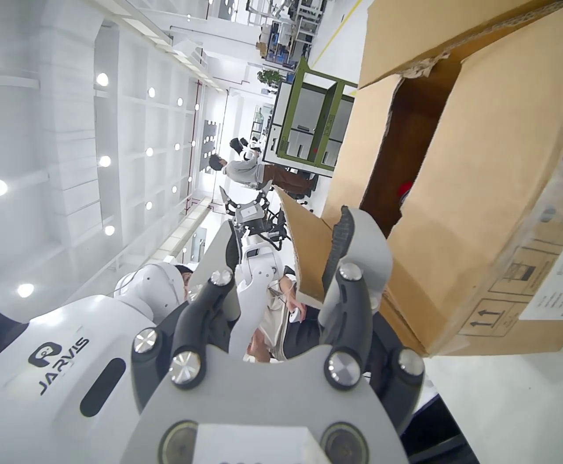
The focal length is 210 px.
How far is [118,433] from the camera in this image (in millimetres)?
218

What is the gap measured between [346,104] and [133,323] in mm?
2099

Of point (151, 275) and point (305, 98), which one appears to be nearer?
point (151, 275)

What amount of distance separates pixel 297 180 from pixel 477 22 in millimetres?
2966

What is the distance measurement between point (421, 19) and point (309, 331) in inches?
41.30

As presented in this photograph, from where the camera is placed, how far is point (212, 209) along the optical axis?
689.2 centimetres

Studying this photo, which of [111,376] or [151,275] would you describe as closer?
[111,376]

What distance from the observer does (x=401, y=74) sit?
8.64 inches

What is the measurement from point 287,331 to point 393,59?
1053 millimetres

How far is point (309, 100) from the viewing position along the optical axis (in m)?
1.842

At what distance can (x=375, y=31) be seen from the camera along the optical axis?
266mm

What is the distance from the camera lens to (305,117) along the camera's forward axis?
189.9cm

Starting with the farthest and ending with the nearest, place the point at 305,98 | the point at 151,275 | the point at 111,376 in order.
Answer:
the point at 305,98
the point at 151,275
the point at 111,376

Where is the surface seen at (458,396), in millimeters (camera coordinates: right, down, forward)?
(246, 228, 244)

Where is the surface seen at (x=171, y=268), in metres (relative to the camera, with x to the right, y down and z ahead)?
(-0.239, 0.106, 0.494)

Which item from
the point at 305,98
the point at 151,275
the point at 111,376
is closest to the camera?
the point at 111,376

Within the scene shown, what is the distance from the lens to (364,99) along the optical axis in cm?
30.5

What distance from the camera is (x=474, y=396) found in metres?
0.223

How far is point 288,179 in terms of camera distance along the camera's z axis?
9.951 feet

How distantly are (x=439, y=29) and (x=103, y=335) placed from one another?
20.20 inches

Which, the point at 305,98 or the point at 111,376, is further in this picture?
the point at 305,98

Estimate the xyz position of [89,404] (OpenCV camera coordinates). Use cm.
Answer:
(-21.1, 21.1, 22.1)

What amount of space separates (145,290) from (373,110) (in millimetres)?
529
